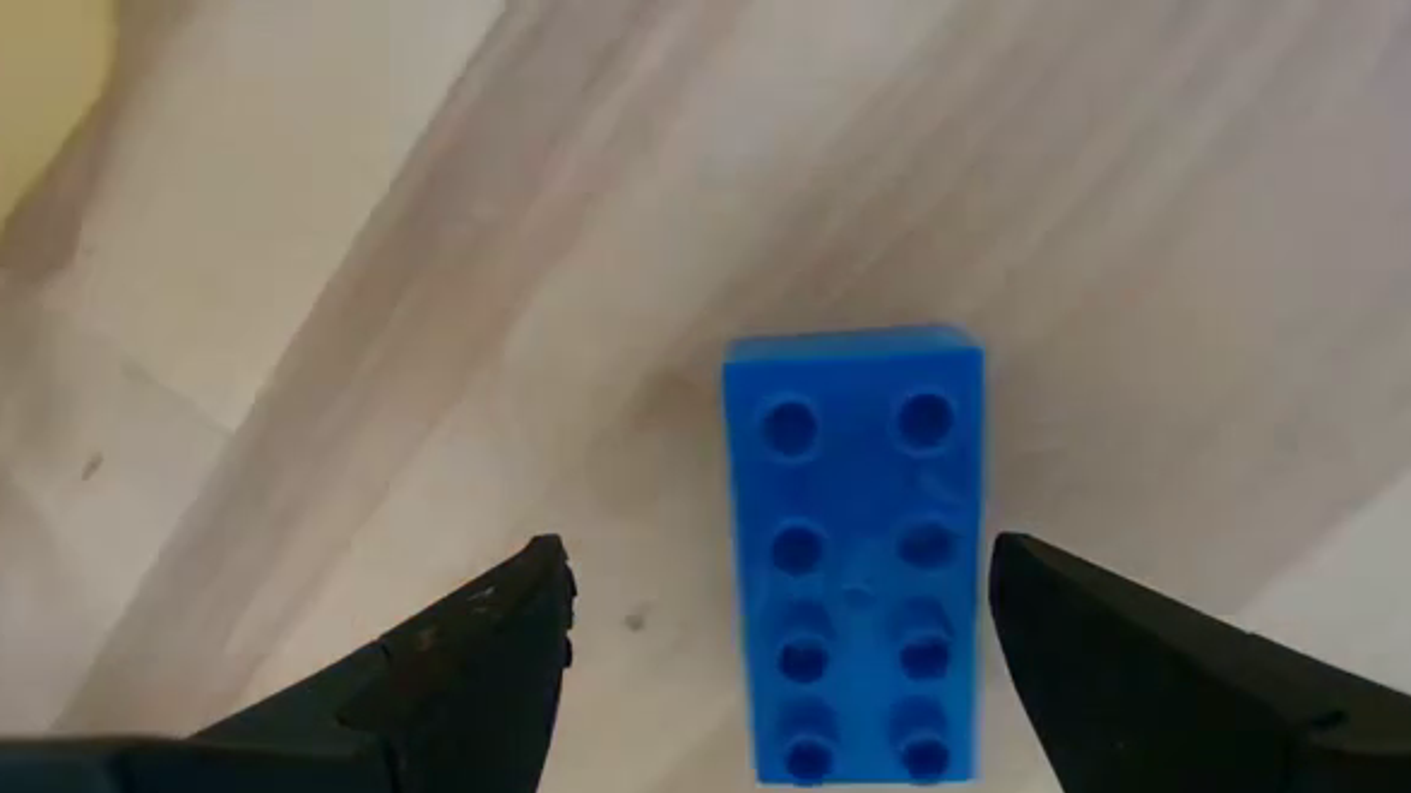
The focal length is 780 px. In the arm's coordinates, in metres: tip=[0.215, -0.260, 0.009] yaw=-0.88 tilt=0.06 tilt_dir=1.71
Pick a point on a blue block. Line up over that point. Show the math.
Blue block: at (854, 407)
Where the gripper would land: (776, 576)
Offset right in the picture: about 0.009 m
Offset up in the picture: about 0.026 m
Picture right, in the arm's axes = (cos(yaw), sin(yaw)) = (cos(-0.88), sin(-0.88)) = (0.637, -0.771)
Picture up, in the arm's axes = (-sin(yaw), cos(yaw)) = (0.771, 0.637)
Move = offset right * picture right + offset up * picture up = 0.009 * (0.637, -0.771) + 0.026 * (0.771, 0.637) = (0.026, 0.010) m
Goal = tip + move = (0.215, -0.260) + (0.026, 0.010) = (0.241, -0.250) m
Length of the move = sqrt(0.026^2 + 0.010^2) = 0.028 m
Lined up before the move (within 0.02 m)? 0.028 >= 0.02, so no
